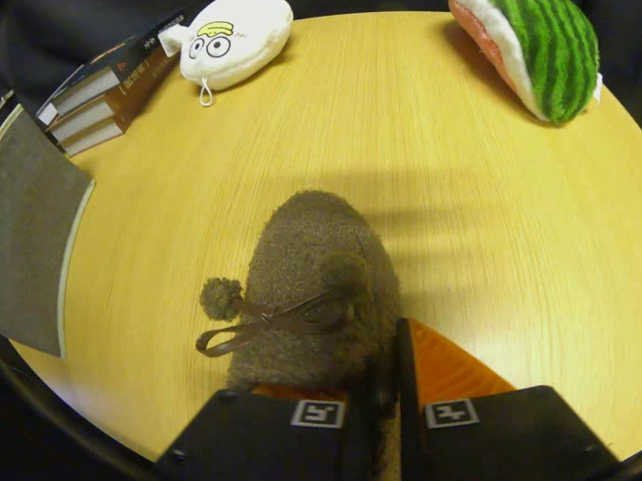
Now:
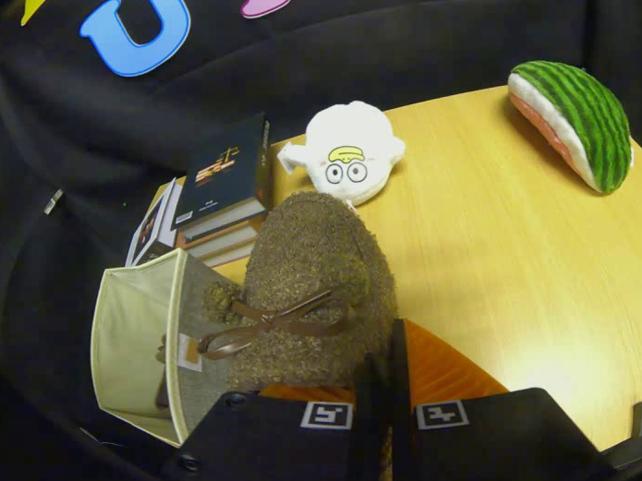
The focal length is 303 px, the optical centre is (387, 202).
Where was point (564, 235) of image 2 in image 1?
[464, 160]
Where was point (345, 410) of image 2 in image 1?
on the gripper
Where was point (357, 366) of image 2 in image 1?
on the gripper
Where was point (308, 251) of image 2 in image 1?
moved
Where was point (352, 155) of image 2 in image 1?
[220, 30]
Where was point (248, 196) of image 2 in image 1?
[108, 67]
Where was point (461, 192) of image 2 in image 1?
[339, 91]
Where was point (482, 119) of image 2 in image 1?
[416, 31]
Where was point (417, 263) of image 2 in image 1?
[241, 164]
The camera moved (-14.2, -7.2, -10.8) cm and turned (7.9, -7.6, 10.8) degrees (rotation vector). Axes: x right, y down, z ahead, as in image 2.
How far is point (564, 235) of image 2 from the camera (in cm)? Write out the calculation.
Match in image 1: (464, 160)
Lens distortion: too large to triangulate
Estimated depth ≈ 34.9 cm
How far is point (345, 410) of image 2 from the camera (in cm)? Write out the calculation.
Match in image 1: it moves with the camera, so can't triangulate
Estimated depth ≈ 6.3 cm
